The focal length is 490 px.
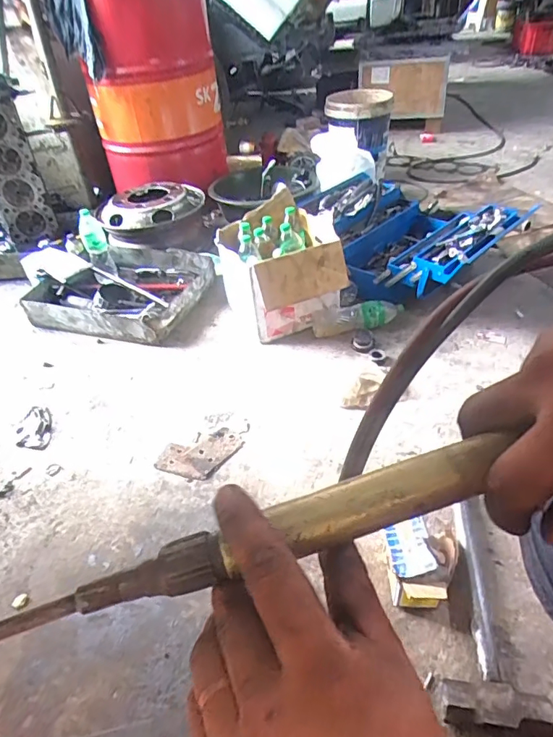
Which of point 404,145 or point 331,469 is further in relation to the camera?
point 404,145

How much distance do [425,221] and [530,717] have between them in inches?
53.80

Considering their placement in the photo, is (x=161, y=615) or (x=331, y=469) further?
(x=331, y=469)

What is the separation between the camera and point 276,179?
5.992 feet

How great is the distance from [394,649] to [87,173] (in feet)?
7.273

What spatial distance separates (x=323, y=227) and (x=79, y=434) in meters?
0.820

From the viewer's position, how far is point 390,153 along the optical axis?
6.907 feet

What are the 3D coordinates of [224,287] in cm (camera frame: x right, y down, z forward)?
(-16.3, -25.3, 153.9)

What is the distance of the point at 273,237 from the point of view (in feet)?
4.448

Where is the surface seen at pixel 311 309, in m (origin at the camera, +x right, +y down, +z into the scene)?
(0.096, -0.162, 1.344)

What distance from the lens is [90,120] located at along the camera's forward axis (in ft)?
6.039

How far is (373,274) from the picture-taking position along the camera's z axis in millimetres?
1382

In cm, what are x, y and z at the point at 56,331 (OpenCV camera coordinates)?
(-67.7, -11.2, 150.5)

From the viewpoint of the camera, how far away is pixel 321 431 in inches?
44.34

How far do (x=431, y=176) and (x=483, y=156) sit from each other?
15.94 inches

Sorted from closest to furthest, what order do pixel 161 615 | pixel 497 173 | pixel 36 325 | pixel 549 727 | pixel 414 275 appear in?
pixel 549 727 → pixel 161 615 → pixel 414 275 → pixel 36 325 → pixel 497 173

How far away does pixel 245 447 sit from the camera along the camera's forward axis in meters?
1.113

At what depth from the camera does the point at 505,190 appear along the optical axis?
80.61 inches

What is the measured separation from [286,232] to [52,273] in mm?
791

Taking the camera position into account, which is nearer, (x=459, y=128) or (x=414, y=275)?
(x=414, y=275)

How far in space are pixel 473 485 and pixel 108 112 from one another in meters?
1.995

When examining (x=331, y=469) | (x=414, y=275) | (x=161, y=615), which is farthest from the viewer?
(x=414, y=275)

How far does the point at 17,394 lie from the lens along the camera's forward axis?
1.300m
